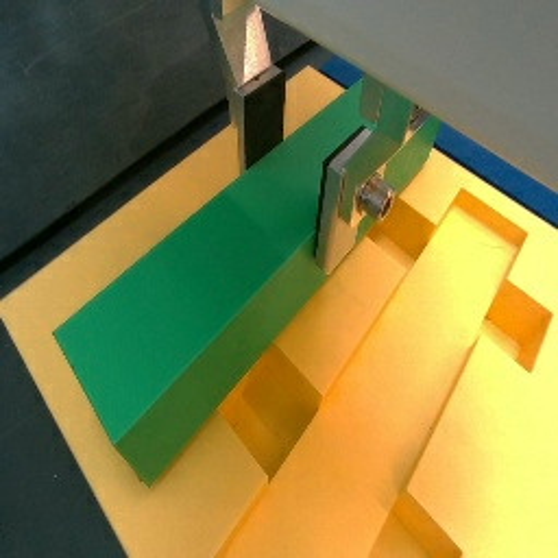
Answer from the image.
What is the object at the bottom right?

A yellow board with recesses

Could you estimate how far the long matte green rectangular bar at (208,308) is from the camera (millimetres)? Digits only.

109

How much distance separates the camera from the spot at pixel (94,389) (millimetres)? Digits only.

95

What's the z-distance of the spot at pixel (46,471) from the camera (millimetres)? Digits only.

174

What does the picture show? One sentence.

A robot gripper's two fingers are on either side of a long green block above a yellow board with rectangular recesses.

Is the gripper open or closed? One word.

Closed

